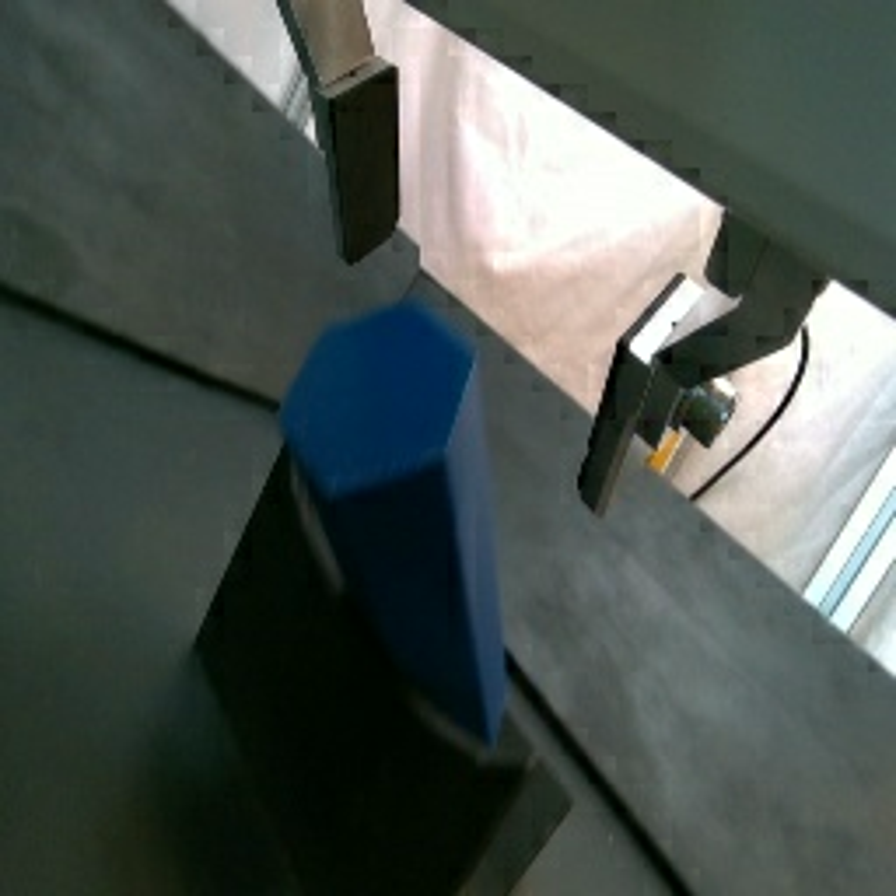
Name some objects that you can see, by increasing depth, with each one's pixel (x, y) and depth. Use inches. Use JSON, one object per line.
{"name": "blue hexagonal prism", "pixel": [383, 421], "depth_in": 5.1}
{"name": "black block", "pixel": [362, 792], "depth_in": 6.3}

